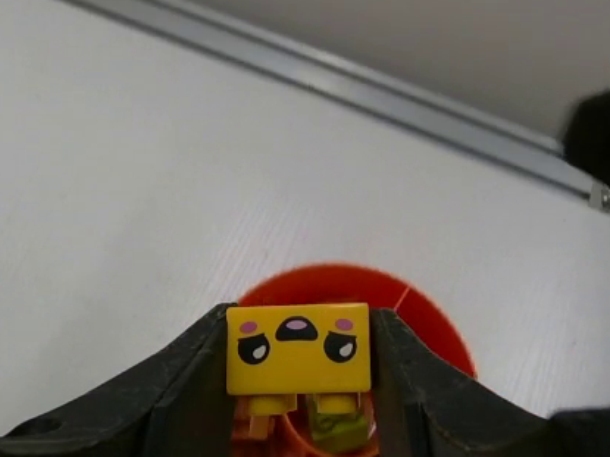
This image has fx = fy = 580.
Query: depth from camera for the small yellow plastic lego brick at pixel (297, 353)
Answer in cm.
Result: The camera is 12.5cm from the small yellow plastic lego brick at pixel (297, 353).
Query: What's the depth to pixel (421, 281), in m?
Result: That's 0.418m.
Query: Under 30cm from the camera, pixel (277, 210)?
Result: Nope.
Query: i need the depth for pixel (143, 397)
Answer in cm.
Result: Its depth is about 8.7cm.
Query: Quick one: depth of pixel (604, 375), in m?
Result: About 0.398m from the camera.
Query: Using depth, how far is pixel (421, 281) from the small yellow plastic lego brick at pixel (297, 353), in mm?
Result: Roughly 306mm.
